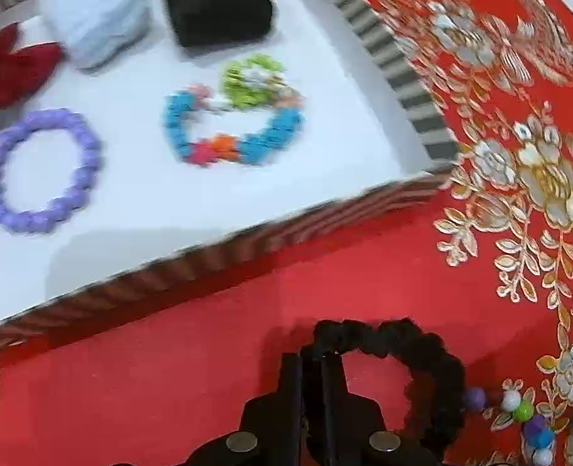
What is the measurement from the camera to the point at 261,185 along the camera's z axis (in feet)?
0.53

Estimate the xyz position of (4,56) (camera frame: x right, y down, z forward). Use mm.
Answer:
(-163, -106, 166)

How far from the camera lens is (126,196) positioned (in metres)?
0.16

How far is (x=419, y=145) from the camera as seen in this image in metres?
0.15

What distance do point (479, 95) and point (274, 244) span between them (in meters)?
0.15

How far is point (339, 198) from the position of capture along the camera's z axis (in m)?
0.12

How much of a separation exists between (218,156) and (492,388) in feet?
0.50

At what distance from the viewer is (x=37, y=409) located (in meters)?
0.12

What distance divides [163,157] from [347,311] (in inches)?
4.02

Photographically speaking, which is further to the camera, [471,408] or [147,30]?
[147,30]

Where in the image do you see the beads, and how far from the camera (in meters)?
[523, 412], 0.130 meters

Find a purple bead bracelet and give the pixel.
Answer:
(42, 169)

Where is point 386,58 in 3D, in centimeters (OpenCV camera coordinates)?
(4.3, -8.0, 16.0)

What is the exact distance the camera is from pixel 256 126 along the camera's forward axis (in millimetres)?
174

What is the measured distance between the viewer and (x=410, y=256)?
0.16 meters

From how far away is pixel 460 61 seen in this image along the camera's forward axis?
204mm

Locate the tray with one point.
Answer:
(184, 271)

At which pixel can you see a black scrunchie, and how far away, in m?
[431,367], 0.132 m

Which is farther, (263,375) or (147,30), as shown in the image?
(147,30)

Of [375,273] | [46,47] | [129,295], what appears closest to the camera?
[129,295]

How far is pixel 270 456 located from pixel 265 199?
10.6cm
